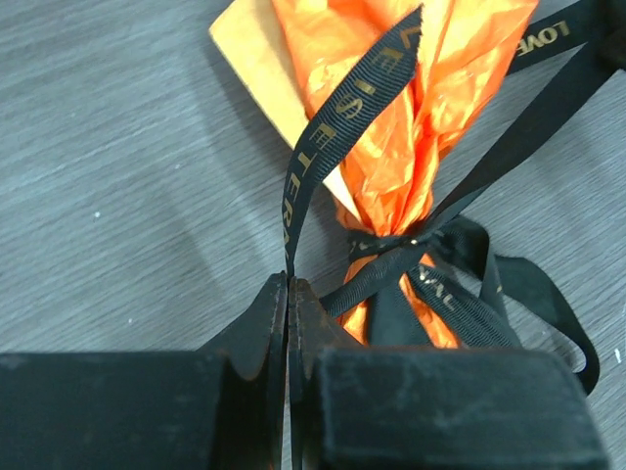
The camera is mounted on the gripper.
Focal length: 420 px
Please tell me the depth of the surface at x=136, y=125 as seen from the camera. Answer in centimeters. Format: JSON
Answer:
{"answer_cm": 20.6}
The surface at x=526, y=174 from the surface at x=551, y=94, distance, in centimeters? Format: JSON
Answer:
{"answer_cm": 4.8}
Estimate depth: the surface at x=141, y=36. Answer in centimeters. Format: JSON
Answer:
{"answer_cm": 21.1}
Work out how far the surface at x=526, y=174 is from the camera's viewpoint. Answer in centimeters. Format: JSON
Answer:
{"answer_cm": 26.1}
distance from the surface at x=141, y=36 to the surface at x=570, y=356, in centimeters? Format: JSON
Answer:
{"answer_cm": 29.9}
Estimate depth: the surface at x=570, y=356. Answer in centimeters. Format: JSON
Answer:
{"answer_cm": 25.5}
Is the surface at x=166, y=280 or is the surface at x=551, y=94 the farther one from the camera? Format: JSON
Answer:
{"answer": "surface at x=551, y=94"}
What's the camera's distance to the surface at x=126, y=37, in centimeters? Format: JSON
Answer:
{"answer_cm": 20.9}
